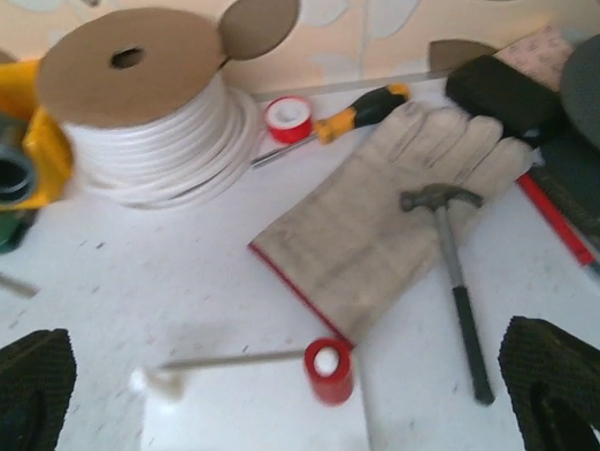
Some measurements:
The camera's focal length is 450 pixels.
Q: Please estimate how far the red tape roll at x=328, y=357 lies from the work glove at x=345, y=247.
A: about 12.0 cm
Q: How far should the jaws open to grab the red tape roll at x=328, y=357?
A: about 2.7 cm
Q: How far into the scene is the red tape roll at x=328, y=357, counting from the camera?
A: about 27.2 cm
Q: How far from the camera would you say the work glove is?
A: about 37.6 cm
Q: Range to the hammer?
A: about 36.7 cm
